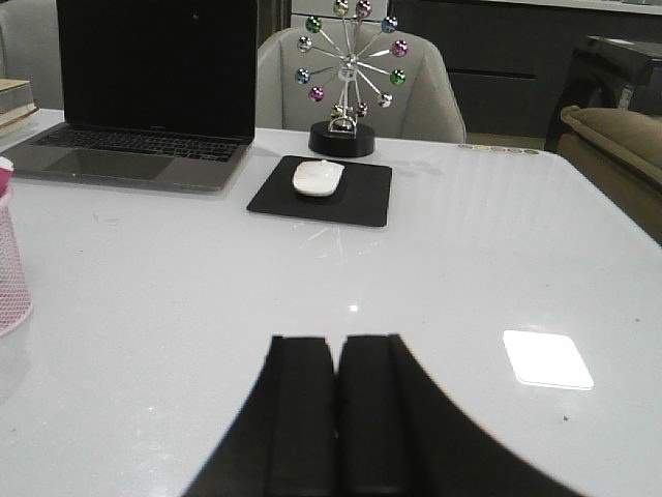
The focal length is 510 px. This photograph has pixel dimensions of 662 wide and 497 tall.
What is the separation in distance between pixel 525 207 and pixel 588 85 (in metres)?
1.57

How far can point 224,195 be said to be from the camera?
629 mm

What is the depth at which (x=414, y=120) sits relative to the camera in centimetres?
100.1

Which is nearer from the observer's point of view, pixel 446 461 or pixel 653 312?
pixel 446 461

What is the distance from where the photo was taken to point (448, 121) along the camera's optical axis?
0.94 metres

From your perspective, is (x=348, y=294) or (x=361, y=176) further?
(x=361, y=176)

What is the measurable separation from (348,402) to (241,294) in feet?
1.18

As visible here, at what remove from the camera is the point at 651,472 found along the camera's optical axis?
0.31m

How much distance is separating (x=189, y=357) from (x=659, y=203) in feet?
3.86

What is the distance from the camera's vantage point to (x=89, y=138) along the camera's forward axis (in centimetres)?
74.7

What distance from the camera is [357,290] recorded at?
46.1 cm

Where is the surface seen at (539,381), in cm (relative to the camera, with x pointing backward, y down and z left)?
(-37.3, 10.5, -15.4)

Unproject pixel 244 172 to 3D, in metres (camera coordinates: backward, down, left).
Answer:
(-0.702, -0.088, 0.114)

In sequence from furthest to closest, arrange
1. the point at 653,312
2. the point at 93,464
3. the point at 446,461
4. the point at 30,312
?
the point at 653,312 > the point at 30,312 > the point at 93,464 > the point at 446,461

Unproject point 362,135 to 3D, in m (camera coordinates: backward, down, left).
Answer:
(-0.797, -0.159, -0.055)

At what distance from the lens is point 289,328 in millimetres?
406

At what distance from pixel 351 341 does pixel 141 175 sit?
0.58 meters

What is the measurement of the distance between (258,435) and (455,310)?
388 mm

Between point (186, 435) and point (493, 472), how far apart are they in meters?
0.28

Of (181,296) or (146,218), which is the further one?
(146,218)

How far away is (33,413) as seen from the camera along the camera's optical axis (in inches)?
12.42

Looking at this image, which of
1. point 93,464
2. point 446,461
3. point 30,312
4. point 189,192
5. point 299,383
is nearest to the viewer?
point 446,461

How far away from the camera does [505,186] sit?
0.72 metres
